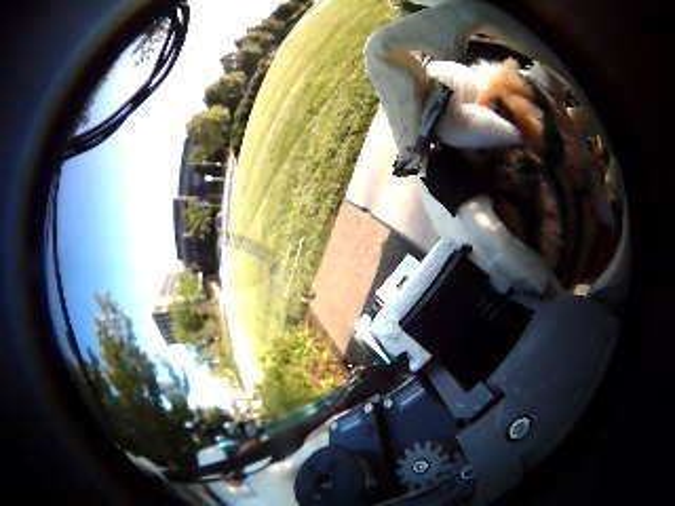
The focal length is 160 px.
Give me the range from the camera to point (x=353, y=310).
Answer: roughly 1.50 m
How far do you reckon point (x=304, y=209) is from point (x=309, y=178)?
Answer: roughly 0.42 m
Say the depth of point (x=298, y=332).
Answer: roughly 2.02 m
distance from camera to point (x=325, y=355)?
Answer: roughly 1.77 m
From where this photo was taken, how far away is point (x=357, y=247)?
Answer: roughly 1.43 m
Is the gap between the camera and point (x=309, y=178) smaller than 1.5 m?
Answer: nope
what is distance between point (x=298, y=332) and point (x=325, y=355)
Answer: roughly 0.50 m
